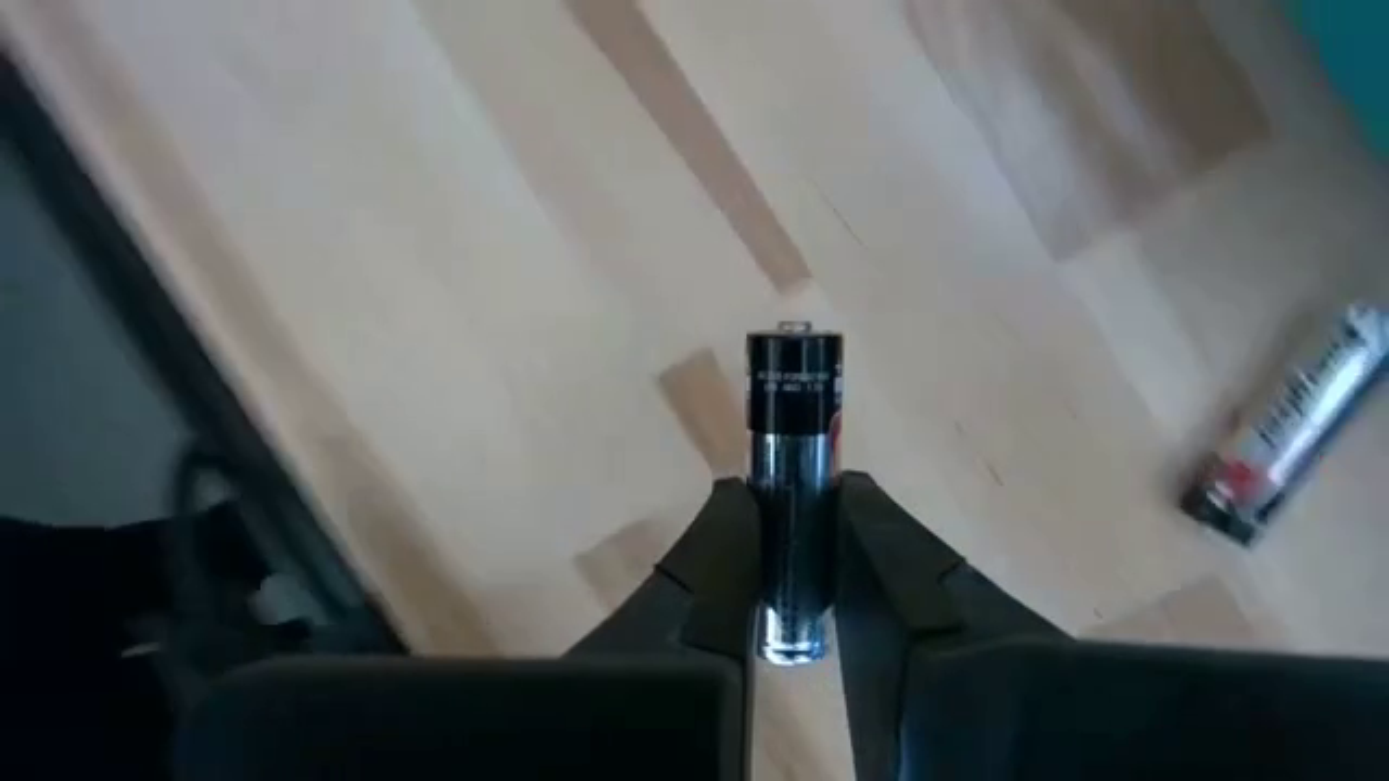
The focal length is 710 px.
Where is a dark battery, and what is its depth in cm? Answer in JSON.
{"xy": [793, 489], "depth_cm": 9.6}
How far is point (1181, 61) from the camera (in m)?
0.138
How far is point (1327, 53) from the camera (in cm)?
13.2
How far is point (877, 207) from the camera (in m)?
0.154
